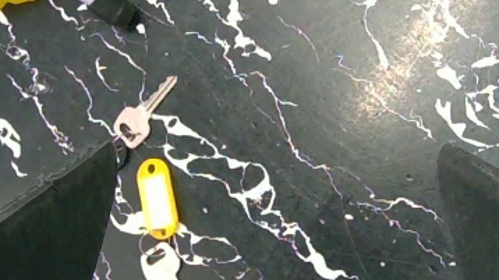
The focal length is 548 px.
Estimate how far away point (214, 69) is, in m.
0.334
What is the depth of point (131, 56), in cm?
35.3
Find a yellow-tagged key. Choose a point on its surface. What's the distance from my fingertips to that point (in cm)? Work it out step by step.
Where the fingertips would meet: pixel (275, 157), depth ≈ 14.9 cm
Yellow-tagged key: pixel (156, 198), depth ≈ 33.0 cm
Forward = object depth - fingertip depth = 33.0 - 14.9 = 18.1 cm
Right of the fingertips ≈ -7.4 cm
Down from the fingertips ≈ 4.7 cm
Distance = sqrt(forward^2 + right^2 + down^2) = sqrt(18.1^2 + (-7.4)^2 + 4.7^2) = 20.1 cm
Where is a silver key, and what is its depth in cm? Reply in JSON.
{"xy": [164, 275], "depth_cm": 32.6}
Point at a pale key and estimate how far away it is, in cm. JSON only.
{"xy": [141, 116], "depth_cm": 34.4}
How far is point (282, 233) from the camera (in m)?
0.309
